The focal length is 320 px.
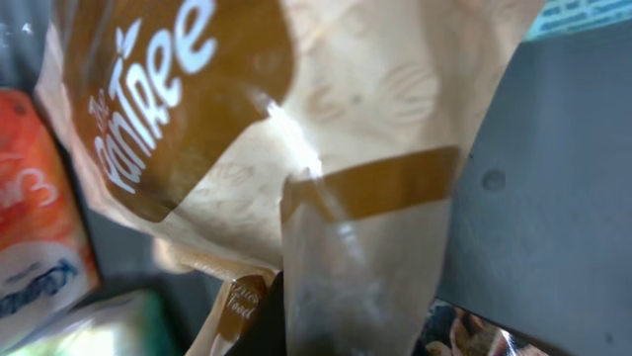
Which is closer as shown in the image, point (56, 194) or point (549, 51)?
point (549, 51)

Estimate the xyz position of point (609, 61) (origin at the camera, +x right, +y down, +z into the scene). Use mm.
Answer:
(77, -31, 84)

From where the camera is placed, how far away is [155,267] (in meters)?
0.116

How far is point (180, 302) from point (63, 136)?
0.070 meters

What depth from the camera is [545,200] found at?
9.2cm

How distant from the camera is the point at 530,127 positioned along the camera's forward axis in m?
0.090

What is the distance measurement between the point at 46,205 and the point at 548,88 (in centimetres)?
15.7

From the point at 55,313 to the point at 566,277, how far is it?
0.161 metres

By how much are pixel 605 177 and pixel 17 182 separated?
6.81 inches

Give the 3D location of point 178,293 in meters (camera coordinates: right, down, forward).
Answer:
(-0.051, 0.041, 0.116)

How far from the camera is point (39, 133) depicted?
0.105m

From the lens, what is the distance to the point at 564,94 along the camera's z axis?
0.285ft

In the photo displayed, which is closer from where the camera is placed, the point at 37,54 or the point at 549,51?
the point at 549,51

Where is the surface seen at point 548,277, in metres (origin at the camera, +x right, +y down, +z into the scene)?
(0.070, 0.030, 0.096)

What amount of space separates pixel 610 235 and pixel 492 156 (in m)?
0.041

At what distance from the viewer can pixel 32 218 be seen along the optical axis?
10.0cm

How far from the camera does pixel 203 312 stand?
4.56 inches

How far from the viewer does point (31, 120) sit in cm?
10.4

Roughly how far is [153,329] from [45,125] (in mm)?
78

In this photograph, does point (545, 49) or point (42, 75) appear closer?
point (545, 49)

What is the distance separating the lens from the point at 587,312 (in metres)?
0.096
